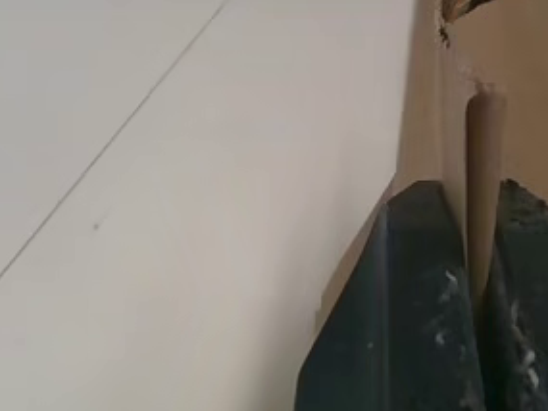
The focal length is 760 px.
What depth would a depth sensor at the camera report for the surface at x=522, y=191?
Depth: 3.0 inches.
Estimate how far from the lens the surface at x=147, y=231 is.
That's 13.2 inches.
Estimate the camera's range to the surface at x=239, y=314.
Approximately 11.3 inches.
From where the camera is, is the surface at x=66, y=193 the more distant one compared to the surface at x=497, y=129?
yes
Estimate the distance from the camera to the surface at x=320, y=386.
Its depth is about 2.5 inches.
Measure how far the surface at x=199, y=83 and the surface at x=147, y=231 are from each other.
Just about 6.0 inches.
